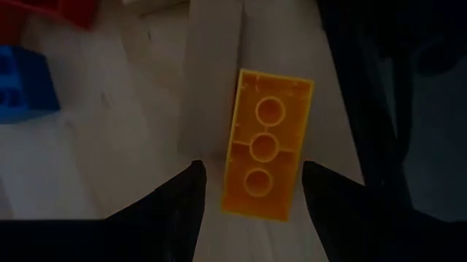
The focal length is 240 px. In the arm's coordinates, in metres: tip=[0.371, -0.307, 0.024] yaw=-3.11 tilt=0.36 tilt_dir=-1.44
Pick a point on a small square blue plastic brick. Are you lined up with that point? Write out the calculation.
Small square blue plastic brick: pixel (28, 97)
Going straight down, the gripper lands at: (256, 174)
Error right in the picture ≈ -0.111 m
Error up in the picture ≈ 0.037 m
Picture right, in the arm's axes = (cos(yaw), sin(yaw)) = (cos(-3.11), sin(-3.11)) = (-1.000, -0.032)
Picture up, in the arm's axes = (-sin(yaw), cos(yaw)) = (0.032, -1.000)
Move = error right · picture right + error up · picture up = -0.111 · (-1.000, -0.032) + 0.037 · (0.032, -1.000) = (0.112, -0.033) m
Target = tip + move = (0.371, -0.307) + (0.112, -0.033) = (0.483, -0.340) m
Distance to move = √(0.112² + (-0.033)²) = 0.117 m
Lined up (within 0.02 m)? 0.117 ≥ 0.02, so no
